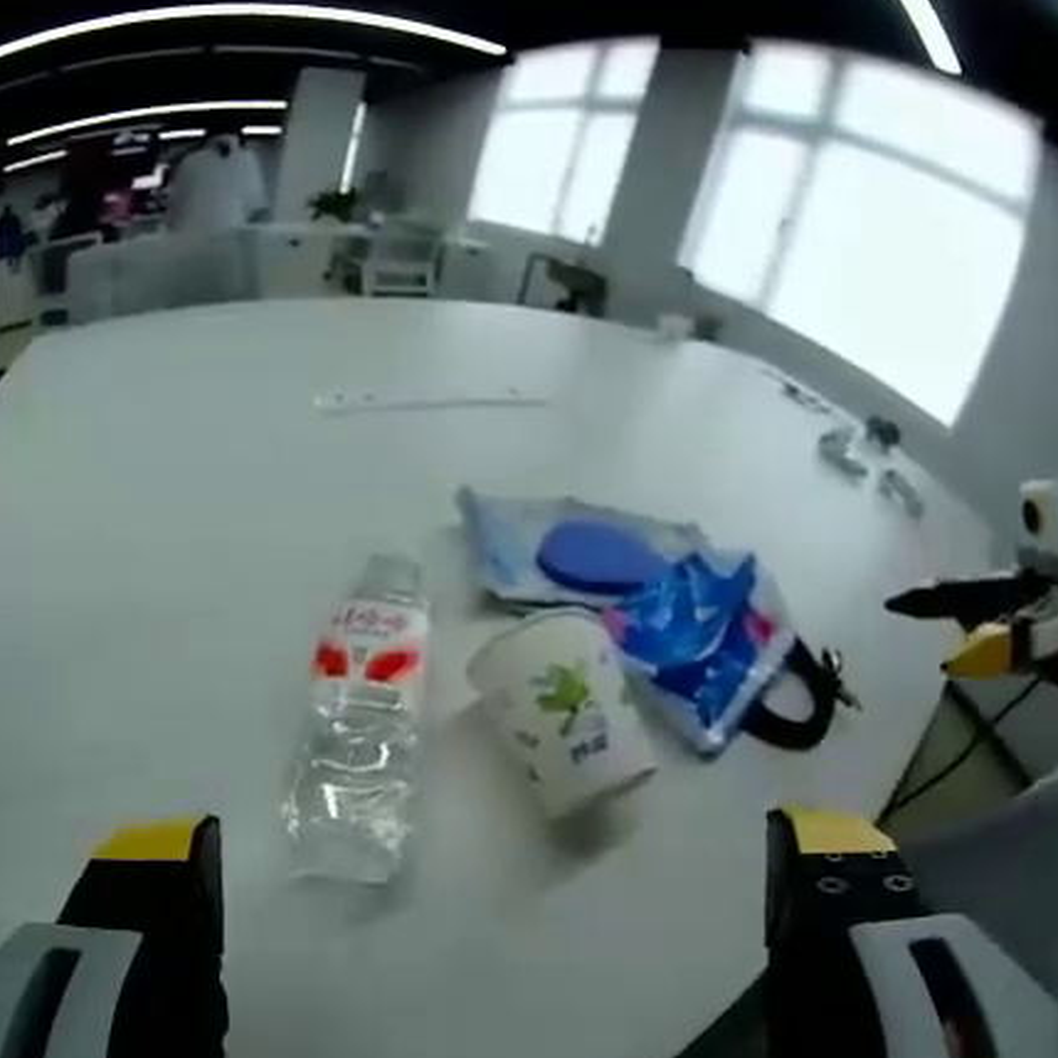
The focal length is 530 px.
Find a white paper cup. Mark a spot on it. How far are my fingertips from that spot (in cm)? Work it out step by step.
Where the fingertips would meet: pixel (465, 800), depth ≈ 12.4 cm
White paper cup: pixel (551, 681), depth ≈ 22.0 cm
Forward = object depth − fingertip depth = 22.0 − 12.4 = 9.6 cm
Right of the fingertips ≈ 3.5 cm
Down from the fingertips ≈ -1.5 cm
Distance = √(forward² + right² + down²) = √(9.6² + 3.5² + (-1.5)²) = 10.3 cm
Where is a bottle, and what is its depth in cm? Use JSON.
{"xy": [353, 778], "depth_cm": 18.7}
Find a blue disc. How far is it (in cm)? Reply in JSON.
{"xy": [588, 556], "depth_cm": 37.4}
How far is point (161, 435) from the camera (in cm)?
41.9
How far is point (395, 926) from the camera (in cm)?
18.1
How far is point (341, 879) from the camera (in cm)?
19.1
